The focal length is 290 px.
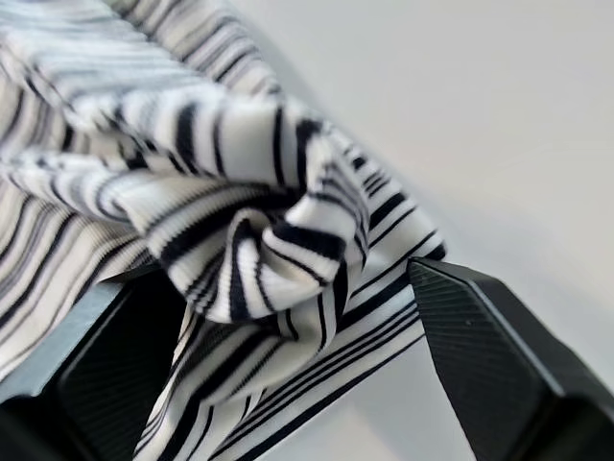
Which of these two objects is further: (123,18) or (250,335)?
(123,18)

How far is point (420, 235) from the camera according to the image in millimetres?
100

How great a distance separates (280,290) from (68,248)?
8.8 cm

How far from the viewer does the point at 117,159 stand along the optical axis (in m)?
0.079

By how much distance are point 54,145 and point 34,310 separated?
0.197ft

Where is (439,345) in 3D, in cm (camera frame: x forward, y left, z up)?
(7.8, -3.6, -2.6)

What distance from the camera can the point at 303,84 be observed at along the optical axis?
115 mm

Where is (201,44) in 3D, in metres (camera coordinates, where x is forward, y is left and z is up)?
(0.112, 0.040, 0.078)

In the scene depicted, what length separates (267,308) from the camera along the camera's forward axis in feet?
0.216

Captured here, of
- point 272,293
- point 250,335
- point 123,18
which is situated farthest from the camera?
point 123,18

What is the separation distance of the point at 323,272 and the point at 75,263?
0.092 metres

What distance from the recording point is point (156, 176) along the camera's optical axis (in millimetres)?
73

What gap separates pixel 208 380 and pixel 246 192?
0.182ft

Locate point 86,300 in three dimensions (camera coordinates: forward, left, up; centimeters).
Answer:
(6.2, 4.7, -1.1)

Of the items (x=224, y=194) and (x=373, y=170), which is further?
(x=373, y=170)

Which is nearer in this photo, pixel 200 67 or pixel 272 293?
pixel 272 293

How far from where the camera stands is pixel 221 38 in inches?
4.29

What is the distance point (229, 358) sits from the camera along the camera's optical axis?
0.085 m

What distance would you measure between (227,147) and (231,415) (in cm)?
7.9

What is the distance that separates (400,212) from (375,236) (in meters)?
0.012

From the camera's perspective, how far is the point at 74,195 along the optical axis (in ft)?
0.267

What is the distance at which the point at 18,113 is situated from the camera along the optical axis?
0.100 metres

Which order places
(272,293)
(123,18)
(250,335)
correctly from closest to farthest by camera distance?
(272,293), (250,335), (123,18)
